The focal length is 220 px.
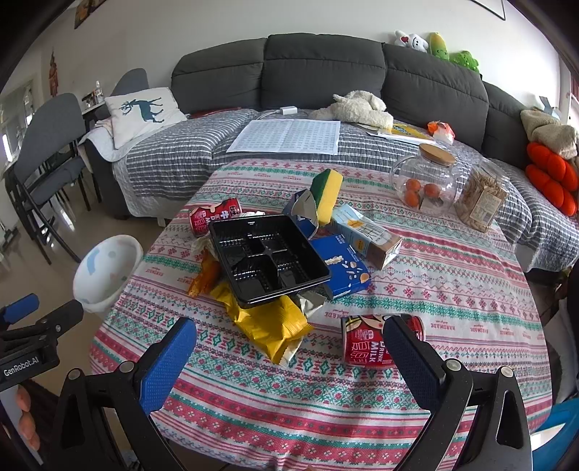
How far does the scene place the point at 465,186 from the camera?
0.374 m

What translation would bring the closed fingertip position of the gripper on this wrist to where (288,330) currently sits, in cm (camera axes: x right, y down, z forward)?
(-0.4, 3.8, 8.3)

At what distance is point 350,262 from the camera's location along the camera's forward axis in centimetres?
28.5

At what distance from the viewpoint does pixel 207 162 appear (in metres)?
0.583

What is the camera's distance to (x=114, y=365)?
192 mm

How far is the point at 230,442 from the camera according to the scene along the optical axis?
0.152m

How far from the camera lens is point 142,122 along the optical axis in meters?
0.687

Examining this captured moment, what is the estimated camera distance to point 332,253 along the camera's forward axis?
0.973 feet

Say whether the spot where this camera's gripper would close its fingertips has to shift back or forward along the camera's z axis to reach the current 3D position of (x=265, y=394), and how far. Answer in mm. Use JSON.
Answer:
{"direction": "forward", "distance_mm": 63}

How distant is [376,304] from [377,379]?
97 millimetres

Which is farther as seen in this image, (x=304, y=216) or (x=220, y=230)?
(x=304, y=216)

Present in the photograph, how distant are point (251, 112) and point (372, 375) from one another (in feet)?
3.447

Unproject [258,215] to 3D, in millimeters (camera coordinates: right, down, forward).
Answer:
(-42, -50, 281)

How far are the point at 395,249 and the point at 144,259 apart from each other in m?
0.405

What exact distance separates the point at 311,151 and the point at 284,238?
313mm

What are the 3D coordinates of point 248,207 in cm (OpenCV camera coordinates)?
(-8.0, -8.9, 40.9)

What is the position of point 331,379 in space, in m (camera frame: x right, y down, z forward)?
(0.041, 0.127, 0.199)

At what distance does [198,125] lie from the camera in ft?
2.308

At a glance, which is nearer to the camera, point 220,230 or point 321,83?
point 220,230

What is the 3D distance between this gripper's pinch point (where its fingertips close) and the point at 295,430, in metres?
0.131

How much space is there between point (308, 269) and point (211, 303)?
0.131 meters

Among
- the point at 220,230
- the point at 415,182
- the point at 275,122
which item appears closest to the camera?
the point at 220,230

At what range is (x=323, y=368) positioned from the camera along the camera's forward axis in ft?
0.696

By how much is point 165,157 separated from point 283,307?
67.2 centimetres

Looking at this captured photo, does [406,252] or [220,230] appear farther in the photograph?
[406,252]

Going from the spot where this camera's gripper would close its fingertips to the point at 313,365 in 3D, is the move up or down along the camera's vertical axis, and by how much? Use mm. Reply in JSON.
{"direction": "down", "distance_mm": 81}

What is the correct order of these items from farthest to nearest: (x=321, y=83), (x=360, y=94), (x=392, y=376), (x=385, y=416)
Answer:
1. (x=321, y=83)
2. (x=360, y=94)
3. (x=392, y=376)
4. (x=385, y=416)
